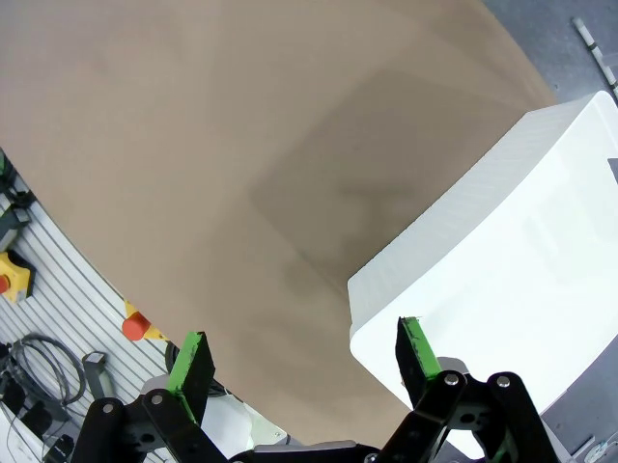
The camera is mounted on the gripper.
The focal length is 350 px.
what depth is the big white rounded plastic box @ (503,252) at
Roughly 25.6 cm.

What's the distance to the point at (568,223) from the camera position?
I'd say 25.7 cm.

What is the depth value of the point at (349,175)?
It's about 37.9 cm away.

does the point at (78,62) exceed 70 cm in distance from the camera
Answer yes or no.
no

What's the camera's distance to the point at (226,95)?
Somewhere near 35.6 cm.

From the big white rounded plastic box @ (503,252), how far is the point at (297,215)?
22.1 cm

